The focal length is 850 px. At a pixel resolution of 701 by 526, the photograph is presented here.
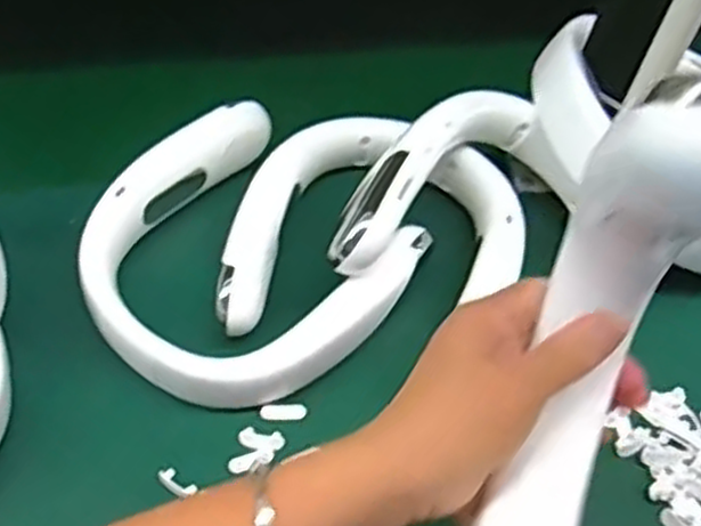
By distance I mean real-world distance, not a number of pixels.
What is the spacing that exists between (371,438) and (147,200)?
0.293m

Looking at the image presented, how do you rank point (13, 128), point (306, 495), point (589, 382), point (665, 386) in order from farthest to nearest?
point (13, 128) → point (665, 386) → point (589, 382) → point (306, 495)

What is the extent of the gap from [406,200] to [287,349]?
0.120 metres

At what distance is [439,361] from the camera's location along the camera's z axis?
0.372 m

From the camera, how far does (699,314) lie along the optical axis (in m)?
0.623

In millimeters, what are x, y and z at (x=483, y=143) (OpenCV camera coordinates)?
(97, -87, 657)

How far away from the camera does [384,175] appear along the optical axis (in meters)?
0.546

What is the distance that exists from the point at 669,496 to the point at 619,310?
221mm

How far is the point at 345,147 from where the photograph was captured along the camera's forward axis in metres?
0.641

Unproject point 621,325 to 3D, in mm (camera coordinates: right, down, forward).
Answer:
(114, 28, 373)

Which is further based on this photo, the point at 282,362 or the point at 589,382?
the point at 282,362

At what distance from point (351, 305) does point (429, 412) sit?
19.1 centimetres

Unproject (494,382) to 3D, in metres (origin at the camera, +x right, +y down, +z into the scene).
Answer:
(0.060, 0.051, 0.361)

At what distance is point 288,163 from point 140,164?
10.3 centimetres

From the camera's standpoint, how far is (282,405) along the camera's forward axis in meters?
0.536

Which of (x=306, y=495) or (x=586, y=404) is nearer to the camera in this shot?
(x=306, y=495)

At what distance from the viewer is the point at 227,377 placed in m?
0.508

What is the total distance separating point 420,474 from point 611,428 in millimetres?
245

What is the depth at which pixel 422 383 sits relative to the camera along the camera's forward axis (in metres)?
0.371

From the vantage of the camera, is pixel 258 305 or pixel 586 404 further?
pixel 258 305

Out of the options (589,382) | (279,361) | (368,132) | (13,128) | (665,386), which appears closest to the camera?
(589,382)

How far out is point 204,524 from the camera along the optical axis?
344 mm

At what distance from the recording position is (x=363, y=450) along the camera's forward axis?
1.179 ft
